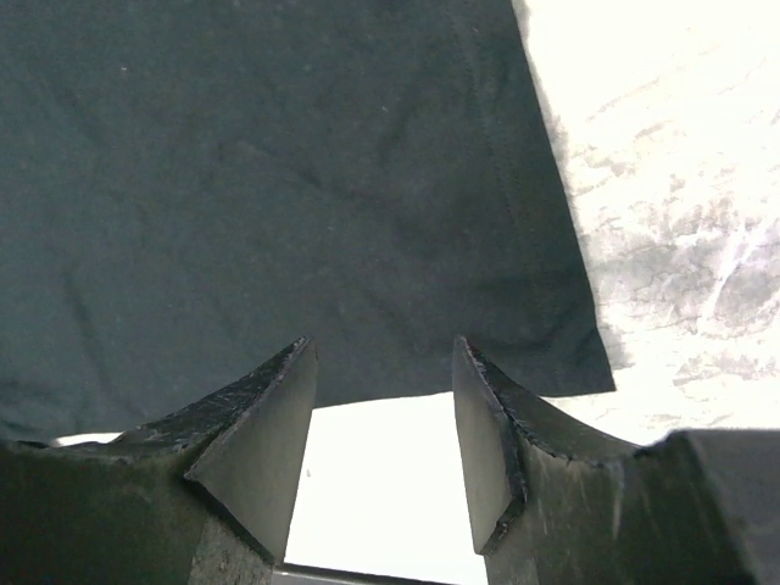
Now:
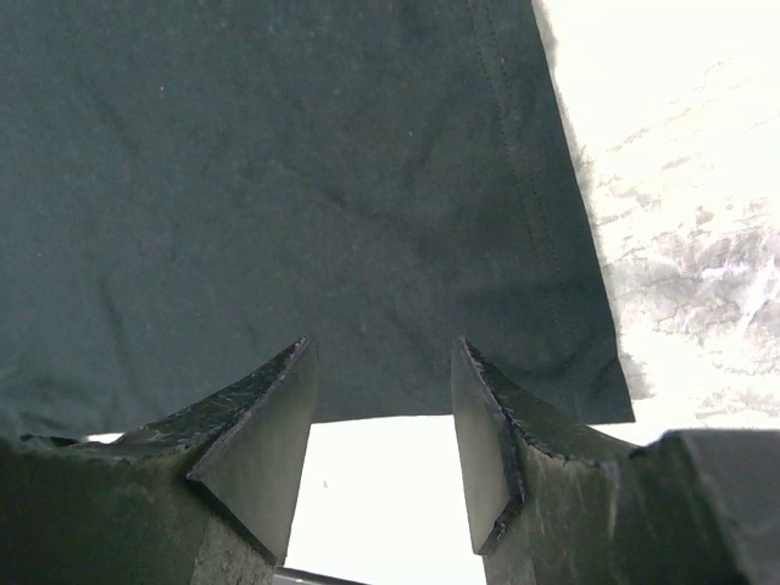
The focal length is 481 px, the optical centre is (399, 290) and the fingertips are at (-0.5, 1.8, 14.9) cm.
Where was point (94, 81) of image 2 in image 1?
[49, 62]
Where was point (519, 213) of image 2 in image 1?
[496, 187]
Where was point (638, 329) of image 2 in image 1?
[616, 299]
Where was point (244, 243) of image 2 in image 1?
[216, 228]
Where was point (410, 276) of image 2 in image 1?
[388, 255]
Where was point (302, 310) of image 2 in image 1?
[279, 295]
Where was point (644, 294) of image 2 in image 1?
[620, 263]
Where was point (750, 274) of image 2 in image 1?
[722, 240]
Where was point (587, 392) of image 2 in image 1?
[569, 363]
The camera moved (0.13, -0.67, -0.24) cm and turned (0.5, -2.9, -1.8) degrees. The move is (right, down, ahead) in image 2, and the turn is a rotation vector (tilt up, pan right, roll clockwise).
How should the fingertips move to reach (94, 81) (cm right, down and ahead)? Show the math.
In image 1: (49, 62)
Lens distortion: small
With the camera's turn undone = (49, 62) rotated by (-0.5, 2.9, 1.8) degrees = (93, 65)
Disparity in y = 65 - 81 = -16 px
Pixels from centre = 65 - 290 = -225 px
Depth = (focal length * move down - pixels from centre * move ahead) / disparity = (481 * (-0.67) - (-225) * (-0.24)) / (-16) = (-322.27 - 54) / (-16) = -376.27 / (-16) = 23.5 cm
Right of the camera ~ -15.2 cm
Down from the camera ~ -10.4 cm
Offset = (right, down, depth) - fingertips = (-15.2, -10.4, 23.5) - (-0.5, 1.8, 14.9) = (-14.7, -12.2, 8.6) cm
Between the fingers? no
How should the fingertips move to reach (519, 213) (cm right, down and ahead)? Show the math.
In image 1: (496, 187)
Lens distortion: small
With the camera's turn undone = (496, 187) rotated by (-0.5, 2.9, 1.8) degrees = (525, 194)
Disparity in y = 194 - 213 = -19 px
Pixels from centre = 194 - 290 = -96 px
Depth = (focal length * move down - pixels from centre * move ahead) / disparity = (481 * (-0.67) - (-96) * (-0.24)) / (-19) = (-322.27 - 23.04) / (-19) = -345.31 / (-19) = 18.2 cm
Right of the camera = (x - centre x) * depth / focal length = (519 - 399) * 18.2 / 481 = 4.5 cm
Down from the camera = (y - centre y) * depth / focal length = (213 - 290) * 18.2 / 481 = -2.9 cm
Offset = (right, down, depth) - fingertips = (4.5, -2.9, 18.2) - (-0.5, 1.8, 14.9) = (5.0, -4.7, 3.3) cm
Between the fingers? no
